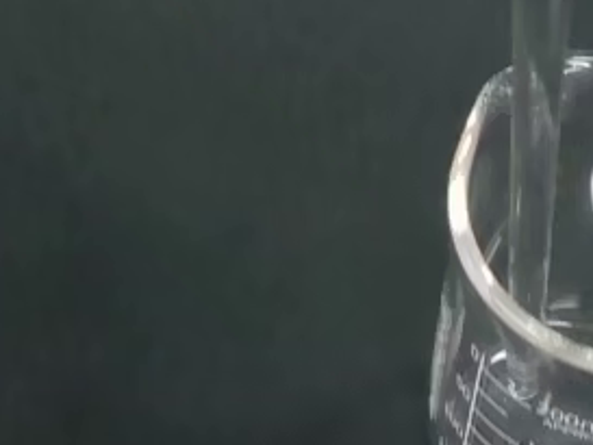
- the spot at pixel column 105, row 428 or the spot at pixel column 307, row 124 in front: The spot at pixel column 105, row 428.
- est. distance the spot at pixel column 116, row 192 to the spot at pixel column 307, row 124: 5.5 cm.
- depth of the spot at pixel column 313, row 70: 37.8 cm.
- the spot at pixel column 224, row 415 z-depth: 31.9 cm.
